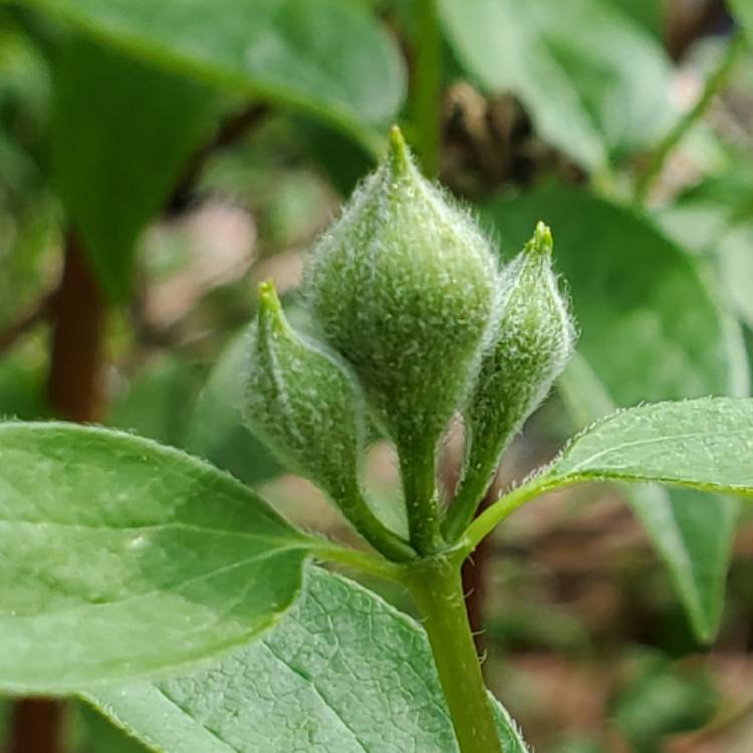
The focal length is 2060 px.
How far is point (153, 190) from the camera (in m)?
0.118
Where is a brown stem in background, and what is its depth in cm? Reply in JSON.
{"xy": [75, 339], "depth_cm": 12.9}
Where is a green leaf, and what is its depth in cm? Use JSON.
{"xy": [119, 148], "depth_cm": 12.0}
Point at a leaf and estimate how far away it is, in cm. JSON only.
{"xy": [669, 517], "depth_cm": 8.7}
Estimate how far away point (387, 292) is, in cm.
5.9
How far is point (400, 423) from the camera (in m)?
0.061
